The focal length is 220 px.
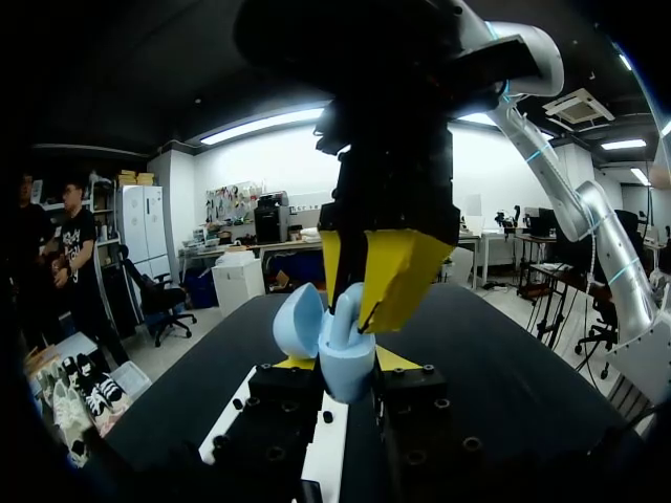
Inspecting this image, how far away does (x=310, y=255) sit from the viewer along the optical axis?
277.7cm

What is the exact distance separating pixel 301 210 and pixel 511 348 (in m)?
3.008

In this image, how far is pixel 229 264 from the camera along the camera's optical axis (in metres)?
2.017

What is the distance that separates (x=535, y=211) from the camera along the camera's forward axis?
2.686m

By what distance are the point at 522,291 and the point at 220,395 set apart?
2.990m

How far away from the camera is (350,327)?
0.082 metres

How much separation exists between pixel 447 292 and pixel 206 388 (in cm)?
62.3

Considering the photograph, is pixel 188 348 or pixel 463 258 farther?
pixel 463 258

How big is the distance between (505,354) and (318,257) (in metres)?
2.613

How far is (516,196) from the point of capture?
8.921 feet

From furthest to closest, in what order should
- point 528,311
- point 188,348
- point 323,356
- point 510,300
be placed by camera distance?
point 510,300 → point 528,311 → point 188,348 → point 323,356

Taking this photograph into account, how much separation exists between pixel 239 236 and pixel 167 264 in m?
1.306

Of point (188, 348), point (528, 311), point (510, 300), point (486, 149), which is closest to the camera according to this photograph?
point (188, 348)

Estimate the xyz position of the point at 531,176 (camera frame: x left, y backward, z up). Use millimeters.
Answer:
(-3089, -2630, 1500)

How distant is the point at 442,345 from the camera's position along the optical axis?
0.354 metres

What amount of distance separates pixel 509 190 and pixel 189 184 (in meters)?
5.330

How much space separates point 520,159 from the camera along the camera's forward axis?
2.609 m

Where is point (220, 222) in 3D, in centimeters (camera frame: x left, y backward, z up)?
(208.9, -307.7, 66.4)

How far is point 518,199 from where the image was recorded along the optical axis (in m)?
2.722

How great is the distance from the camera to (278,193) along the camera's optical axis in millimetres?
2628

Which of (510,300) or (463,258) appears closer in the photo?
(510,300)

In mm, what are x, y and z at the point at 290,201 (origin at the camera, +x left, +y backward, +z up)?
(851, -2987, 886)

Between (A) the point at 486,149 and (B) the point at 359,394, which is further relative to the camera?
(A) the point at 486,149
